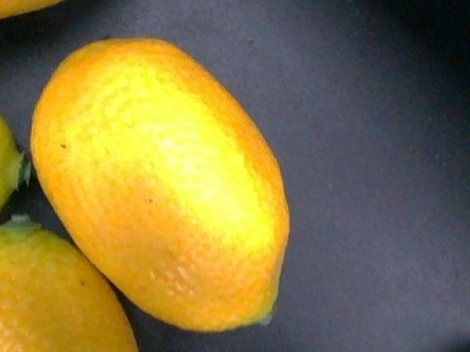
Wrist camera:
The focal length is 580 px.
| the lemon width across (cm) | 5.0 |
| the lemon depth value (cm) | 12.3 |
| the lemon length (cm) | 7.6 |
